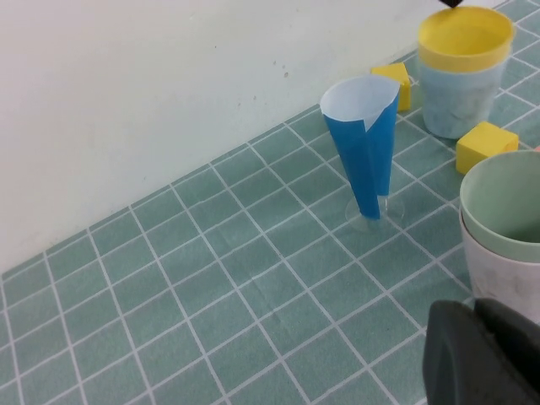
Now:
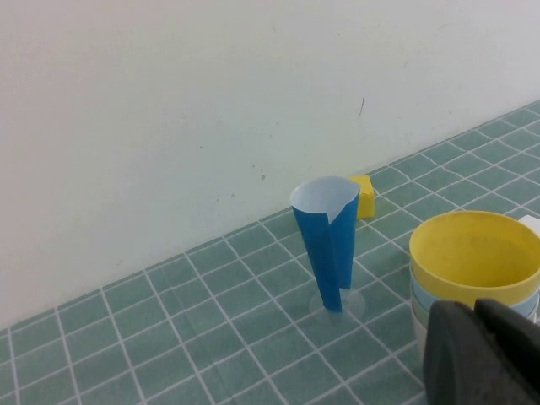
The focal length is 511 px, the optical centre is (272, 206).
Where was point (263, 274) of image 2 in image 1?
[294, 182]
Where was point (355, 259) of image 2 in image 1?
[393, 160]
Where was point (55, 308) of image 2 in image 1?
[87, 229]
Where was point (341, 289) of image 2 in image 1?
[378, 196]
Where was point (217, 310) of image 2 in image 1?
[249, 222]
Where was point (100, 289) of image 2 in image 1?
[129, 207]
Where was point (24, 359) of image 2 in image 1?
[65, 283]
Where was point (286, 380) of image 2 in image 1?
[326, 291]
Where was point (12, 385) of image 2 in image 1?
[56, 309]
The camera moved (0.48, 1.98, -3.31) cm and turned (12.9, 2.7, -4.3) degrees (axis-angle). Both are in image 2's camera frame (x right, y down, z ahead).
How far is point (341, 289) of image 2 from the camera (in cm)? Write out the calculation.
Same point in image 1: (378, 196)
Lens distortion: small
Without the rotation = (378, 196) rotated by (-12.9, -2.7, 4.3) degrees = (351, 319)
Disparity in y = 319 - 289 = 30 px
Pixels from centre = 319 - 206 = 113 px
Depth = (focal length * move down - pixels from centre * move ahead) / disparity = (511 * 1.98 - 113 * (-3.31)) / 30 = (1011.78 - (-374.03)) / 30 = 1385.81 / 30 = 46.2 cm
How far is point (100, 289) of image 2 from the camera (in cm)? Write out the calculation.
Same point in image 1: (129, 207)
Lens distortion: small
Without the rotation = (129, 207) rotated by (-12.9, -2.7, 4.3) degrees = (95, 313)
Disparity in y = 313 - 289 = 24 px
Pixels from centre = 313 - 206 = 107 px
Depth = (focal length * move down - pixels from centre * move ahead) / disparity = (511 * 1.98 - 107 * (-3.31)) / 24 = (1011.78 - (-354.17)) / 24 = 1365.95 / 24 = 56.9 cm
